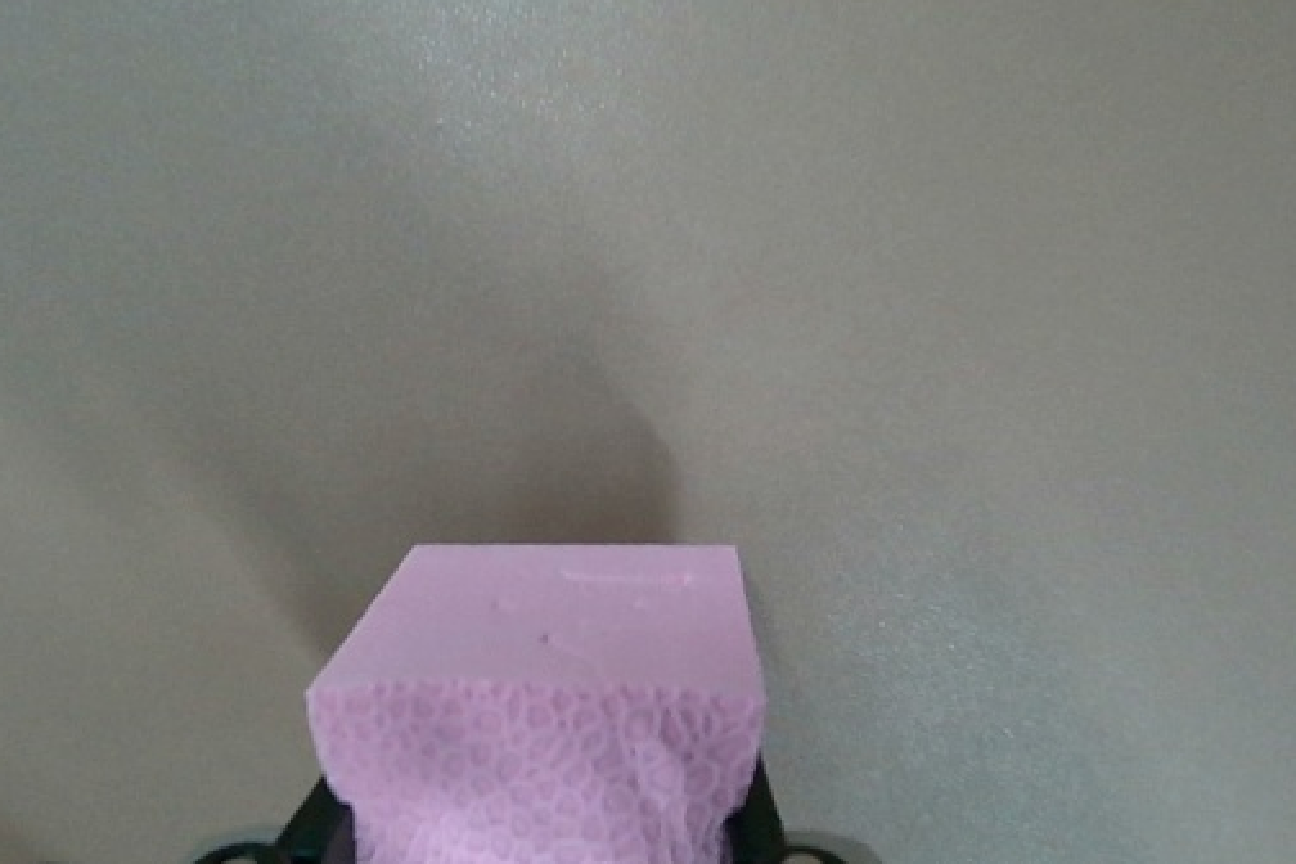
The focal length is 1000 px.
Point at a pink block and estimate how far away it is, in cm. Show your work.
Position in the image: (538, 713)
Edges: (343, 795), (741, 795)
Apparent size = 741 - 343 = 398 px
Actual size ≈ 5.4 cm
Distance = focal length × actual size / apparent size = 1000 × 5.4 / 398 = 13.6 cm
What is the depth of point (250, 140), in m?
0.199
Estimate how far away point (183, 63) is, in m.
0.197
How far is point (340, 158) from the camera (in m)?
0.199
